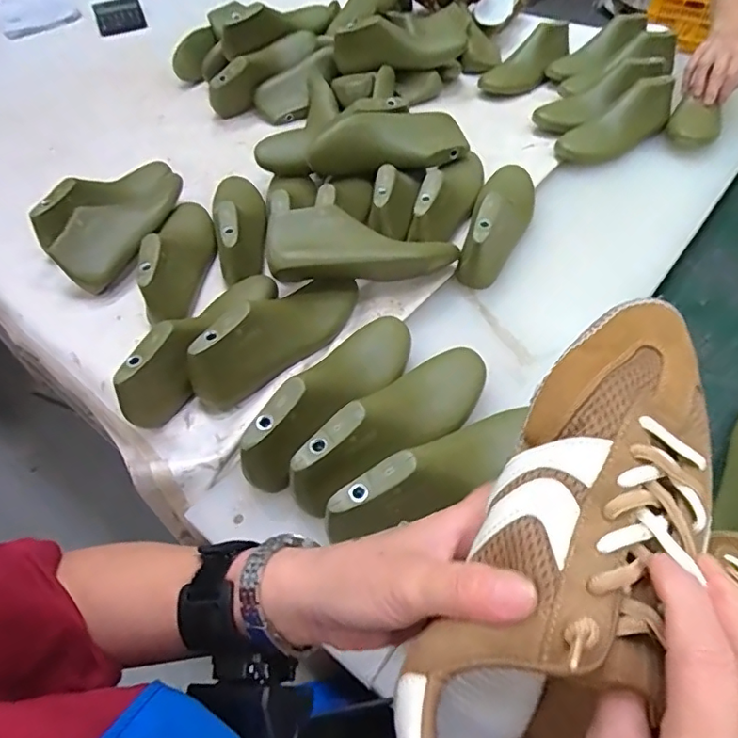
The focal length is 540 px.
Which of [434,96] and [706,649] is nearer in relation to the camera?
[706,649]

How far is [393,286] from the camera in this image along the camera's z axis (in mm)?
727

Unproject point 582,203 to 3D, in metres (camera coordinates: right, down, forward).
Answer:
(0.330, -0.256, 0.831)

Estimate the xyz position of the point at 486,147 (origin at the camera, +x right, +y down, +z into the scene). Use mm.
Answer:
(237, -448, 1084)

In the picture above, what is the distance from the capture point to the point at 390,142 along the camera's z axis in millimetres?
803

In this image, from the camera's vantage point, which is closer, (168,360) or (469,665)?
(469,665)

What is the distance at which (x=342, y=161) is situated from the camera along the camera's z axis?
81.9cm

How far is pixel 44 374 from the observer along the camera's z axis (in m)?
1.486

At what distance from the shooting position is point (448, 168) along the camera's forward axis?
82.2 cm

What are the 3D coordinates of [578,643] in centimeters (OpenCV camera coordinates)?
(7.2, 9.4, 18.3)

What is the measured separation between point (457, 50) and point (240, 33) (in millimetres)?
423

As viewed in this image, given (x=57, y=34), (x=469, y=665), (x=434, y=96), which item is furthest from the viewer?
(x=57, y=34)

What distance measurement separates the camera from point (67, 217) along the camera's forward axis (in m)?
0.741

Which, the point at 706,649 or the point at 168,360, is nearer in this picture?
the point at 706,649

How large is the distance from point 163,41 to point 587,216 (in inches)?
48.85

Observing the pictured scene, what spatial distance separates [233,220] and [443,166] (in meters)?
0.339

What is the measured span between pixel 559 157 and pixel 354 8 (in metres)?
0.601

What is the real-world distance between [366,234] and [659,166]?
566 mm

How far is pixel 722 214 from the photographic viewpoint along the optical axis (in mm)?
842

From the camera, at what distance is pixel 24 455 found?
143.4 cm

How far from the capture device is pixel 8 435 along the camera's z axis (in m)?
1.493

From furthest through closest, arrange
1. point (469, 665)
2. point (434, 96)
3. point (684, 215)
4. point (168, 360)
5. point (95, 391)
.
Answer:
point (434, 96) → point (684, 215) → point (95, 391) → point (168, 360) → point (469, 665)

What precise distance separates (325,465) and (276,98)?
0.800 m
